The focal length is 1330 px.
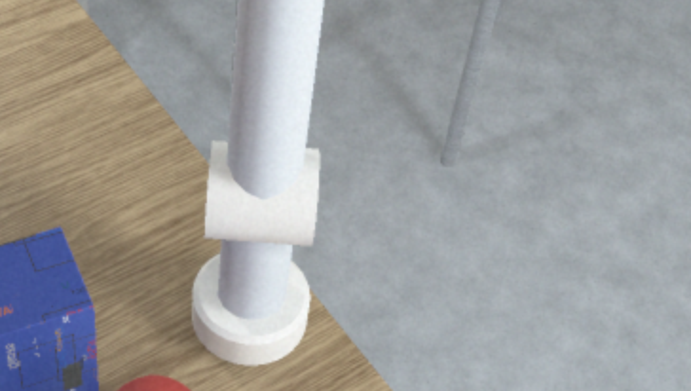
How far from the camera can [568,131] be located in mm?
2359

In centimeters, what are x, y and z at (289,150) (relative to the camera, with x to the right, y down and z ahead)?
(-3.4, -2.7, 80.4)

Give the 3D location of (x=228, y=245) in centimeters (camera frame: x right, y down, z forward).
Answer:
(-7.7, 3.3, 87.6)

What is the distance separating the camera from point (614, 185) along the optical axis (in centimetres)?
229.3

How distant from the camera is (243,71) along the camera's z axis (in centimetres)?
76.2

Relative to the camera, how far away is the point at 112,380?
92.7cm

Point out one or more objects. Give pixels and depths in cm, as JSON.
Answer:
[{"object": "box", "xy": [4, 359], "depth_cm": 76.2}]

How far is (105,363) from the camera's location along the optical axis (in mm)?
934

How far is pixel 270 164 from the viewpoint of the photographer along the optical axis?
80.6 cm

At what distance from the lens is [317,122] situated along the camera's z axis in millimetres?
2308

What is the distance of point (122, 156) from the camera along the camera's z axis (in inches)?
41.44
